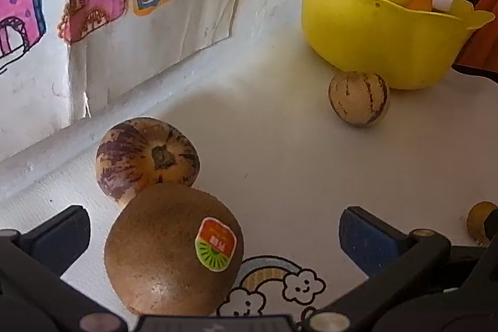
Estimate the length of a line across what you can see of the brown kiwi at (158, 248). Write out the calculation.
Physical span ≈ 5.4 cm
Edge pixels: (110, 229), (236, 279)
Span in pixels = √((236 − 110)² + (279 − 229)²) = 136 px
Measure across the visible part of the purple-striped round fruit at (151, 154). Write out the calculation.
Physical span ≈ 5.2 cm
Edge pixels: (95, 173), (191, 142)
Span in pixels = √((191 − 95)² + (173 − 142)²) = 101 px
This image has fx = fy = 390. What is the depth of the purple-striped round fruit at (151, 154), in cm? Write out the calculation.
Depth = focal length × physical span / span in pixels = 390 × 5.2 / 101 = 20.1 cm
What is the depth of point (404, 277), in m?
0.07
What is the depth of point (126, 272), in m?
0.14
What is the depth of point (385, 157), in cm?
27.7
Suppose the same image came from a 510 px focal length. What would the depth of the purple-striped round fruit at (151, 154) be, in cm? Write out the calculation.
Depth = focal length × physical span / span in pixels = 510 × 5.2 / 101 = 26.3 cm
